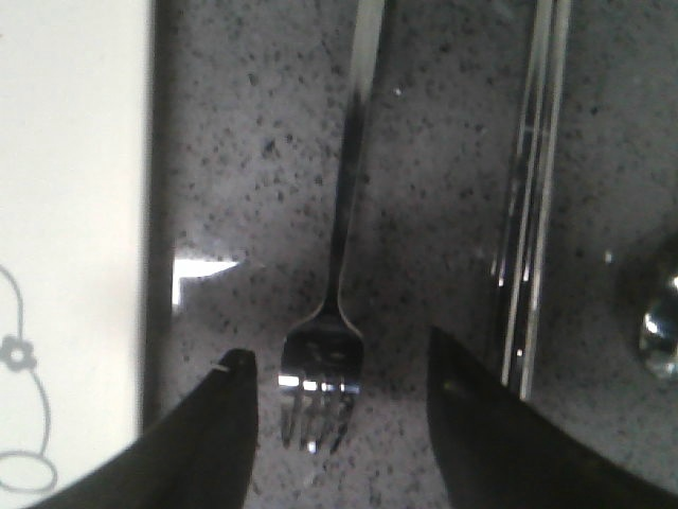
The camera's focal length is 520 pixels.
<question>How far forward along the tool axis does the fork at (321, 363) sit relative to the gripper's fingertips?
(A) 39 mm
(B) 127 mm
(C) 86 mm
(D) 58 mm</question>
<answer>A</answer>
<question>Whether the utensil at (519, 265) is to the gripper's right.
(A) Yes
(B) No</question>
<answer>A</answer>
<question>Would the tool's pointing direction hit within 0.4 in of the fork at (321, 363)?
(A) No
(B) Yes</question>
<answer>A</answer>
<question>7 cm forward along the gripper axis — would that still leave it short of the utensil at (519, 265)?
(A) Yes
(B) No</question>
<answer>B</answer>
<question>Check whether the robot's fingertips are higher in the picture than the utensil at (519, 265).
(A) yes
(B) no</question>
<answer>B</answer>
